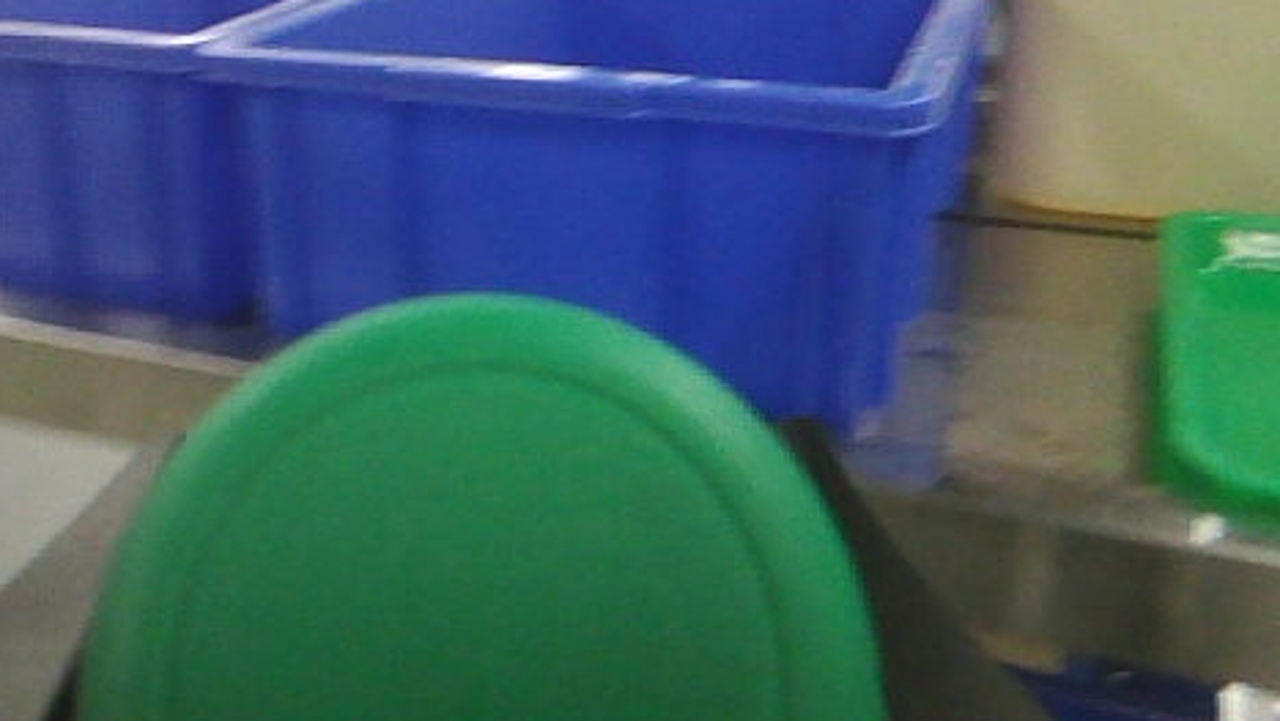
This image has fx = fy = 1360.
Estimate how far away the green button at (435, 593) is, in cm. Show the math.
Physical size ≈ 4.8 cm
Endpoints: (102, 593), (862, 593)
Size in pixels = 862 - 102 = 760 px
Distance from the camera = focal length * physical size / size in pixels = 1360 * 4.8 / 760 = 8.6 cm
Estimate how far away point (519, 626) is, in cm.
8.3
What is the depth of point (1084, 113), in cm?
84.3
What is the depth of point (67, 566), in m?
0.103
